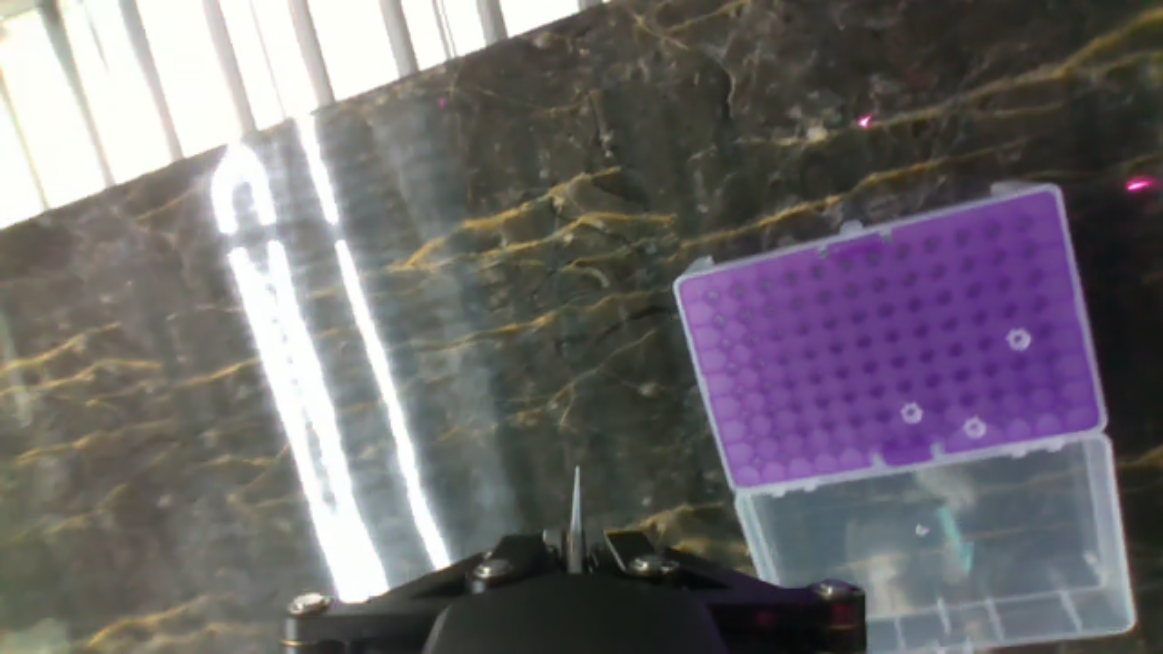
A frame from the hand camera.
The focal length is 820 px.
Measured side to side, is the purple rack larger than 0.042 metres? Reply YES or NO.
YES.
